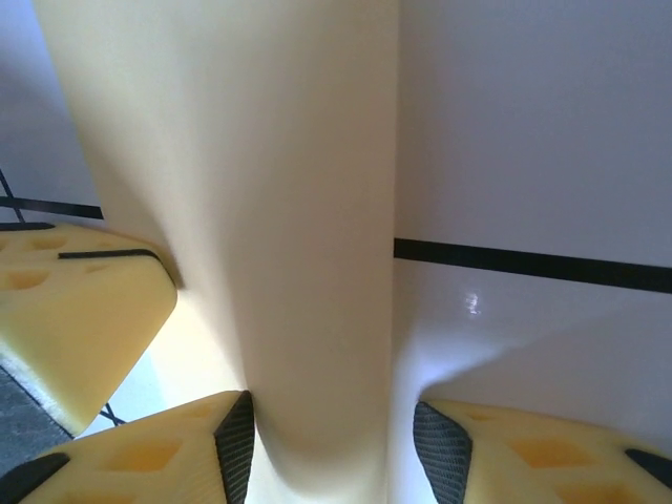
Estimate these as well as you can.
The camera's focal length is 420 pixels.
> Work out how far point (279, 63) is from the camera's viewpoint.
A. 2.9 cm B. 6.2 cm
B
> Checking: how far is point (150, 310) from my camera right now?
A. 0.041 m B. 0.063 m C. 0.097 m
C
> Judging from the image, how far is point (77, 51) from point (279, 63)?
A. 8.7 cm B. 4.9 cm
B
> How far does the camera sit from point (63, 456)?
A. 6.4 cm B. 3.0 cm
A
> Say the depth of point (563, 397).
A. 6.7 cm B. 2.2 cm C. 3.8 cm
A
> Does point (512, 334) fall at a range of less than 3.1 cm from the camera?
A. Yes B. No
B
